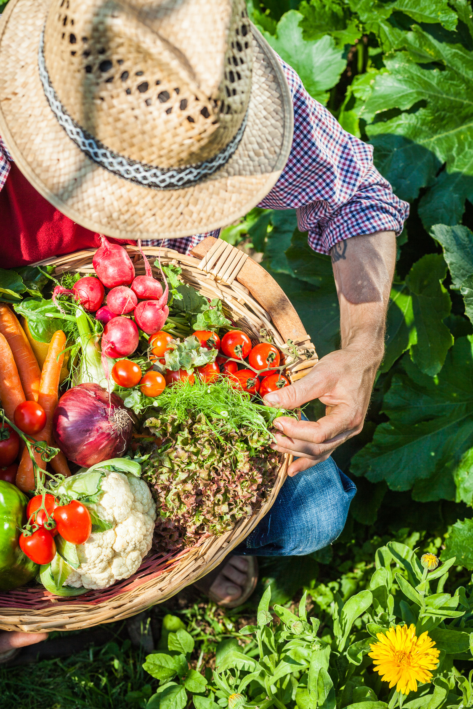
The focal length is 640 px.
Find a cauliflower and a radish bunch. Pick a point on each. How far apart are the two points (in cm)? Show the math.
Cauliflower: pixel (120, 538), depth ≈ 65.4 cm
Radish bunch: pixel (122, 298), depth ≈ 71.8 cm
Difference across the image ≈ 25.1 cm
Depth difference = 71.8 - 65.4 = 6.4 cm
Straight-line distance = √(difference across the image² + depth difference²) = √(25.1² + 6.4²) = 25.9 cm
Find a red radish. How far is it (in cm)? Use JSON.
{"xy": [152, 312], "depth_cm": 70.7}
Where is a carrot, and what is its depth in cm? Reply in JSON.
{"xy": [49, 407], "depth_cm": 71.8}
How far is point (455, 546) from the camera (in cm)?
84.5
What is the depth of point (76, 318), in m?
0.717
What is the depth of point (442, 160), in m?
0.981
